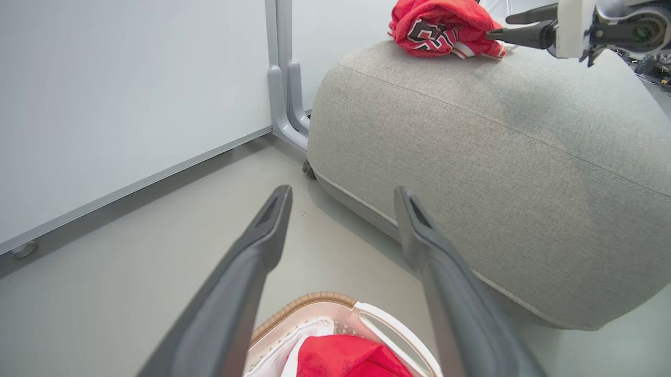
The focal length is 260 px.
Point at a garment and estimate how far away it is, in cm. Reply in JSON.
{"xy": [332, 355], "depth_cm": 30.3}
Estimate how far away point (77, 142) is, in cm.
43.7
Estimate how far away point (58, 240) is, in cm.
51.2
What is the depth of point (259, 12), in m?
0.568
